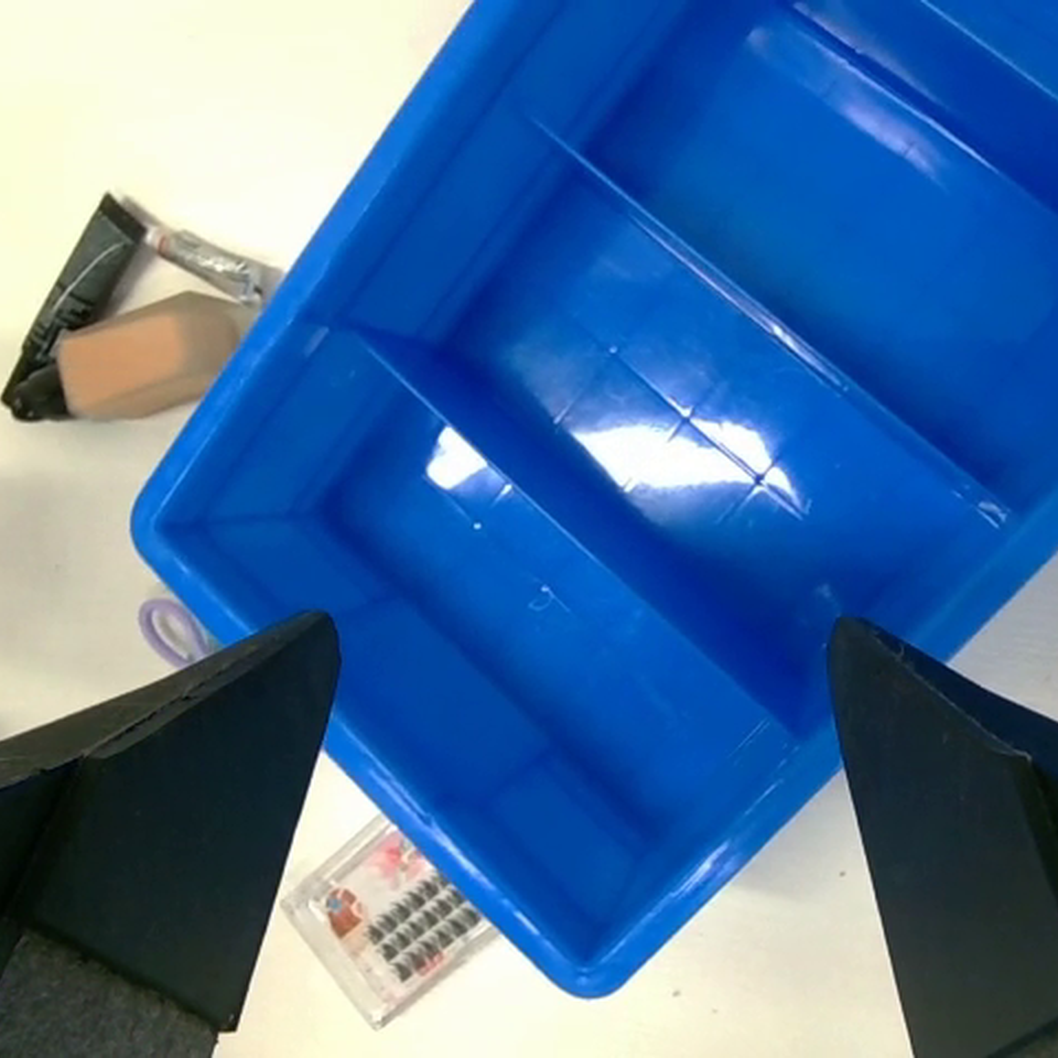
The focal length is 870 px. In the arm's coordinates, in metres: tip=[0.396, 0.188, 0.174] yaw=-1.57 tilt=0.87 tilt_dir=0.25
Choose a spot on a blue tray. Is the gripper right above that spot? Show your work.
Blue tray: pixel (717, 325)
Where the gripper would land: (723, 564)
Offset right in the picture ≈ -0.002 m
Offset up in the picture ≈ 0.081 m
Picture right, in the arm's axes = (cos(yaw), sin(yaw)) = (cos(-1.57), sin(-1.57)) = (0.001, -1.000)
Picture up, in the arm's axes = (-sin(yaw), cos(yaw)) = (1.000, 0.001)
Move = offset right × picture right + offset up × picture up = -0.002 × (0.001, -1.000) + 0.081 × (1.000, 0.001) = (0.081, 0.002) m
Target = tip + move = (0.396, 0.188) + (0.081, 0.002) = (0.477, 0.190) m
Length of the move = √(0.081² + 0.002²) = 0.081 m
Lined up (within 0.02 m)? 0.081 ≥ 0.02, so no
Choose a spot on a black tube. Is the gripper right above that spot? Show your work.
Black tube: pixel (111, 241)
Where the gripper would land: (723, 564)
Offset right in the picture ≈ -0.242 m
Offset up in the picture ≈ 0.124 m
Picture right, in the arm's axes = (cos(yaw), sin(yaw)) = (cos(-1.57), sin(-1.57)) = (0.001, -1.000)
Picture up, in the arm's axes = (-sin(yaw), cos(yaw)) = (1.000, 0.001)
Move = offset right × picture right + offset up × picture up = -0.242 × (0.001, -1.000) + 0.124 × (1.000, 0.001) = (0.124, 0.242) m
Target = tip + move = (0.396, 0.188) + (0.124, 0.242) = (0.520, 0.430) m
Length of the move = √(0.124² + 0.242²) = 0.272 m
Lined up (within 0.02 m)? 0.272 ≥ 0.02, so no
